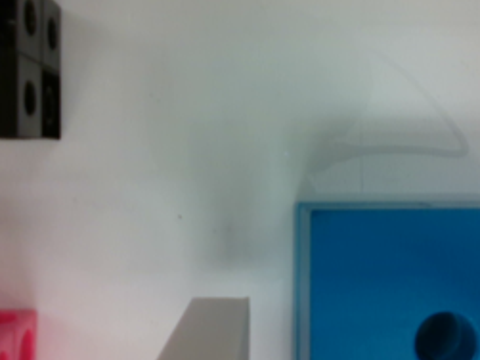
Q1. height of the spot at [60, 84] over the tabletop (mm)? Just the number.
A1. 0

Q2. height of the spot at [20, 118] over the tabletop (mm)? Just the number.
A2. 33

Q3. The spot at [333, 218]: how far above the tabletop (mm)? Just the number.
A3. 28

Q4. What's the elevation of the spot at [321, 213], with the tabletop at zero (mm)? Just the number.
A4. 28

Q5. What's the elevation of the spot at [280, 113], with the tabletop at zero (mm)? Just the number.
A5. 0

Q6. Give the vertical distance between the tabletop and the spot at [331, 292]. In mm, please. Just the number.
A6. 28

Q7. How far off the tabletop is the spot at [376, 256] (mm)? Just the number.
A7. 28

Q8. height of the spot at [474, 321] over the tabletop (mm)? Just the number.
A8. 28

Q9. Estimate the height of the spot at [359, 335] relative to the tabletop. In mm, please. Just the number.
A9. 28

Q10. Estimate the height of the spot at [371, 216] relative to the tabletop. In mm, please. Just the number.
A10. 28

